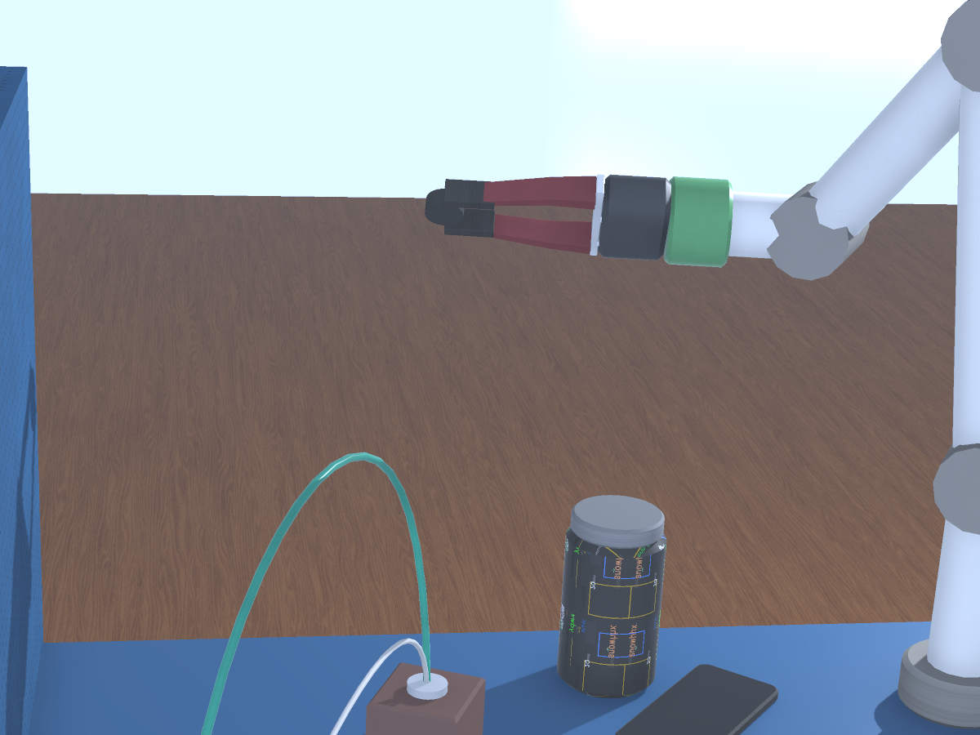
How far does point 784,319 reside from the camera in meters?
4.837

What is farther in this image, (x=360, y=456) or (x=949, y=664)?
(x=949, y=664)

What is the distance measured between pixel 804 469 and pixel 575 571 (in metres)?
2.527

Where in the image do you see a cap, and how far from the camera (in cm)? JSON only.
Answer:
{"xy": [440, 211], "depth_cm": 148.5}

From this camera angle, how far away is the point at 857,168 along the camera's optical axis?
4.590 ft

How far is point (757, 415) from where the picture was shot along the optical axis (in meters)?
4.150

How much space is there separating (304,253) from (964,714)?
394.1 centimetres

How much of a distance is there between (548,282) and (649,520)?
3.677 m

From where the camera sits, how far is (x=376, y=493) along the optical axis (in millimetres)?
3628

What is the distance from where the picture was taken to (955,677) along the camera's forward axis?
55.24 inches

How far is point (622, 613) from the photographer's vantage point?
1390mm

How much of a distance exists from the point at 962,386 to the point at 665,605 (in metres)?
1.920

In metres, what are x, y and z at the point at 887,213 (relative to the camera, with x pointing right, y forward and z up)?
(1.244, 5.974, 0.482)

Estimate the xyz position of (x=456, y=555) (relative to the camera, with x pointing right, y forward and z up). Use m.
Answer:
(-0.059, 3.378, -0.333)

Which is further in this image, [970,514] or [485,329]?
[485,329]

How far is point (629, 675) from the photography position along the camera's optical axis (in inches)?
55.49

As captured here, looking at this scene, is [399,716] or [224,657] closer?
[224,657]

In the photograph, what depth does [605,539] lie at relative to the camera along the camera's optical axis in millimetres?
1376
